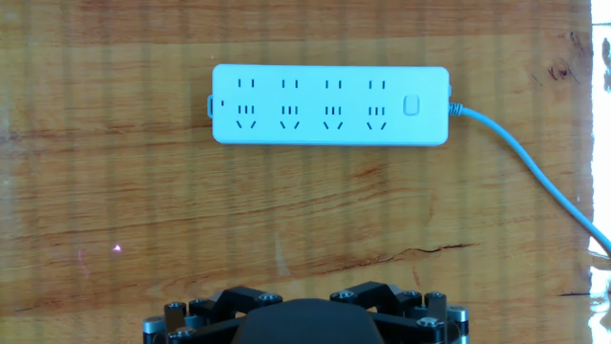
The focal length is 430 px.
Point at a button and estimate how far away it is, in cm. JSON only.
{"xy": [410, 100], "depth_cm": 41.1}
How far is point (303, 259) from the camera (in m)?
0.439
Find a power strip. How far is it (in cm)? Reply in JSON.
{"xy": [334, 105], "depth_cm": 40.9}
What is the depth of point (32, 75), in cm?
43.0
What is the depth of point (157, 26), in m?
0.432
